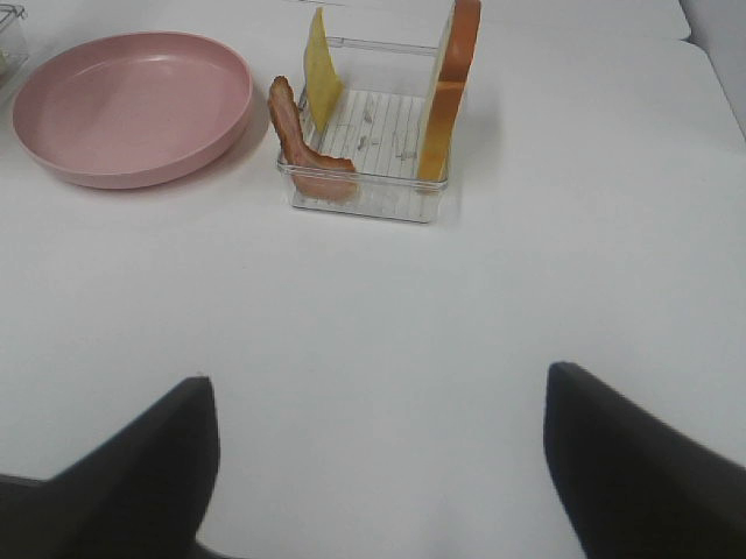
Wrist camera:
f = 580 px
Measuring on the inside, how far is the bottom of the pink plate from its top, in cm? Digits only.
2.3
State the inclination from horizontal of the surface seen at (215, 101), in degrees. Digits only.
12
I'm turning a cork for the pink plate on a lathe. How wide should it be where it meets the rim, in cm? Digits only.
19.6
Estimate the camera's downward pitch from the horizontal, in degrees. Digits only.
53
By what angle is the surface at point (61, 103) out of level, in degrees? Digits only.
12
